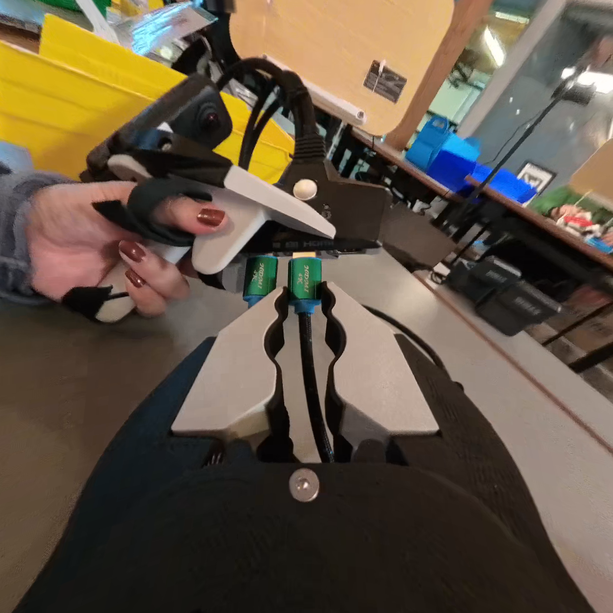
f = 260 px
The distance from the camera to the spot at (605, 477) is 11 inches.
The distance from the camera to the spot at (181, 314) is 8 inches.
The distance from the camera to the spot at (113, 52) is 13 inches.
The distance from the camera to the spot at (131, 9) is 36 inches.
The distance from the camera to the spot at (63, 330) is 7 inches.
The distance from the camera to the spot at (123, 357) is 7 inches.
